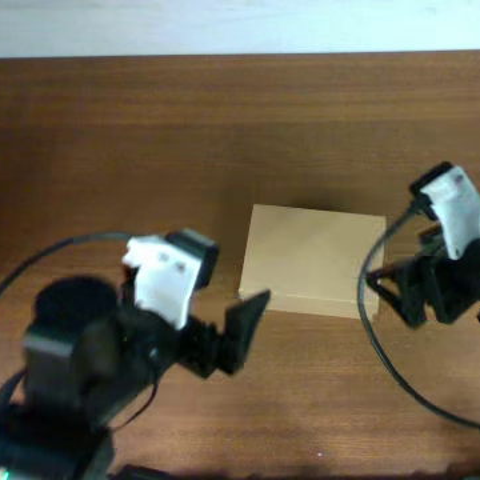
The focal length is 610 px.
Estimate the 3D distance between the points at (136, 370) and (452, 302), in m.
0.276
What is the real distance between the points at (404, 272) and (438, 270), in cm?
2.9
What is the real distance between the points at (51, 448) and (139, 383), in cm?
9.3
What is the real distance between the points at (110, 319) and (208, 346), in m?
0.116
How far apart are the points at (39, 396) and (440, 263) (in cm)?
33.2
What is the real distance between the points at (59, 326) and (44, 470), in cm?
9.6
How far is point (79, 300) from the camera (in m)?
0.436
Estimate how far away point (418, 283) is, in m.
0.544
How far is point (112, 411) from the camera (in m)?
0.479
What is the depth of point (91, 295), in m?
0.441
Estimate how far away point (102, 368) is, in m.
0.448
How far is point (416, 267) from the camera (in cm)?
54.1
